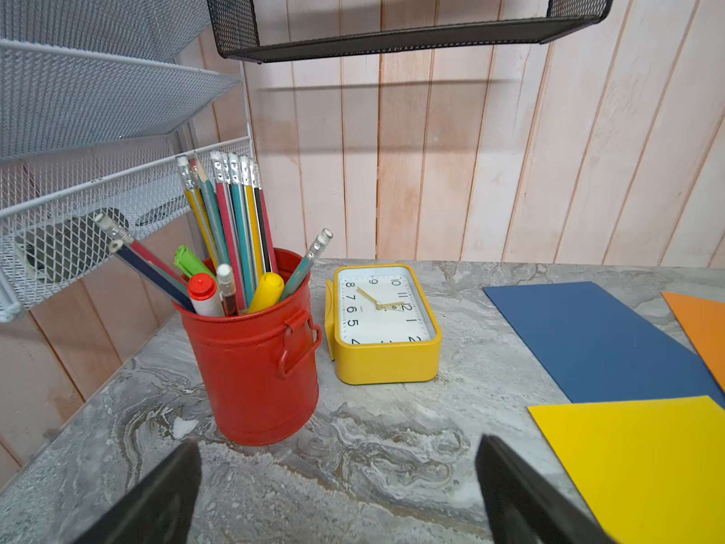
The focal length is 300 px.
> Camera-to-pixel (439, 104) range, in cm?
It's roughly 40.9 cm from the lens.
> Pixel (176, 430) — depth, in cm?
23.4 cm, roughly.
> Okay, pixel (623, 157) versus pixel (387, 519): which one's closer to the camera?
The closer one is pixel (387, 519).
